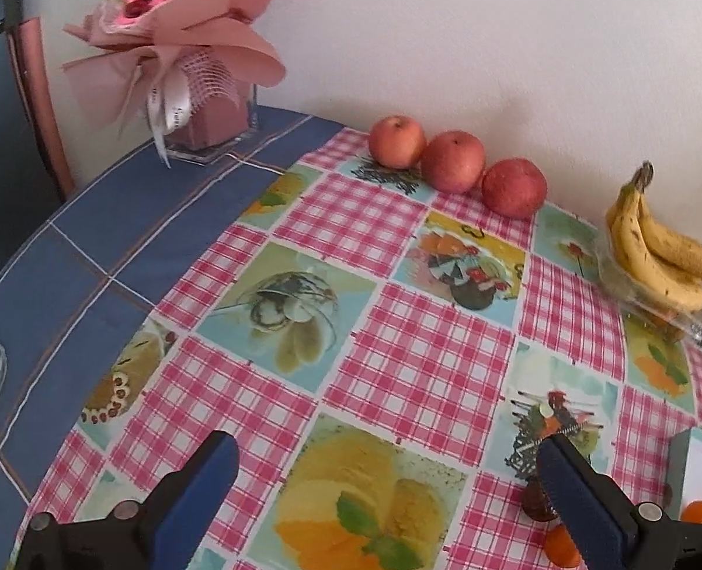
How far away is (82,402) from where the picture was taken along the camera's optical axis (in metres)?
0.220

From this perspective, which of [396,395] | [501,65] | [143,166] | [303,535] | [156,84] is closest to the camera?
[303,535]

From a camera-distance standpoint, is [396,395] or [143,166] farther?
[143,166]

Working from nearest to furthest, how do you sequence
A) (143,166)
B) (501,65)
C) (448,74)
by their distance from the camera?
(501,65)
(448,74)
(143,166)

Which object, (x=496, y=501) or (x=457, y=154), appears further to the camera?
(x=457, y=154)

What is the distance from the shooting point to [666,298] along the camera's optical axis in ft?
0.853

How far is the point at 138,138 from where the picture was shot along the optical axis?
468 millimetres

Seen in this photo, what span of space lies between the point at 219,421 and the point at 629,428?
339 millimetres

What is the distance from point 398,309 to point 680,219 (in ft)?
1.377

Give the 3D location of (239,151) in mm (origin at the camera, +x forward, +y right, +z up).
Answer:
(442, -151, 180)

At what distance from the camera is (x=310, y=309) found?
0.288 m

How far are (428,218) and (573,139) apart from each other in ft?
0.748

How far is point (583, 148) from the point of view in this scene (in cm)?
36.0

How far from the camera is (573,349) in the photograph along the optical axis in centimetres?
27.3

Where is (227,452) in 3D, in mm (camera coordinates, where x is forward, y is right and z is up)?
(94, -38, -48)

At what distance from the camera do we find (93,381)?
23.2 centimetres

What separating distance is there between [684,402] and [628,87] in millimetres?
363

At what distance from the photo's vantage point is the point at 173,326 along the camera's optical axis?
270mm

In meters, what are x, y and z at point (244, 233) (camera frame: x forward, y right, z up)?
(0.339, -0.104, 0.051)

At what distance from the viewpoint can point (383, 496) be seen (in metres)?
0.200

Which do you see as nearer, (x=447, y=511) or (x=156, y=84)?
(x=447, y=511)

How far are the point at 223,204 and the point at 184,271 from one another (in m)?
0.097

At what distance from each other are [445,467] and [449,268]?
17.7cm
